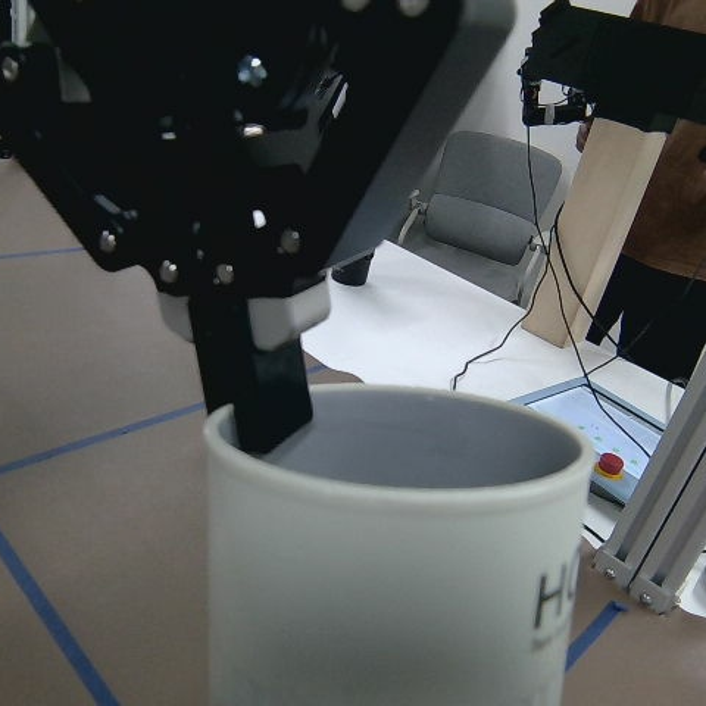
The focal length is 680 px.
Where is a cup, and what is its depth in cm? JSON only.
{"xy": [393, 552], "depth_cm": 13.5}
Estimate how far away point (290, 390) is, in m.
0.192
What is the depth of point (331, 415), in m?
0.206
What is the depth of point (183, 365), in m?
0.747
